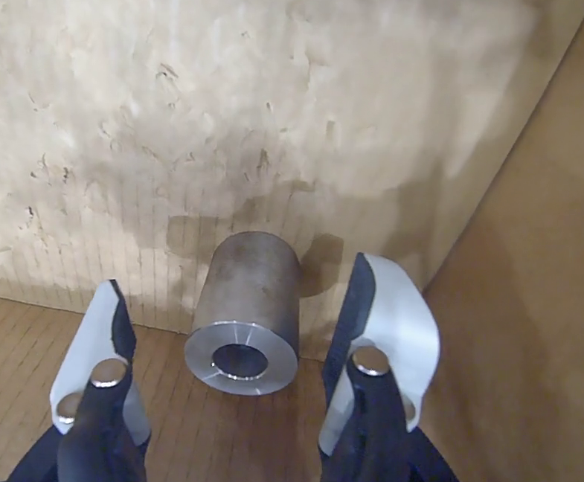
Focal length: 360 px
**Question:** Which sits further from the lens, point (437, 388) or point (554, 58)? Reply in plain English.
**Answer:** Looks like point (437, 388).

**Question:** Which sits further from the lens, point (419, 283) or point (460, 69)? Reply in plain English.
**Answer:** Looks like point (419, 283).

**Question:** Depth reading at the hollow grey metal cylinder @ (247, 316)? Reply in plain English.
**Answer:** About 115 millimeters from the camera.

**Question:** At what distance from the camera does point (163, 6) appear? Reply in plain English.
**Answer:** It's about 105 millimeters away.

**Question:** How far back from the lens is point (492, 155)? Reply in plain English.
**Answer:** It's 131 millimeters away.

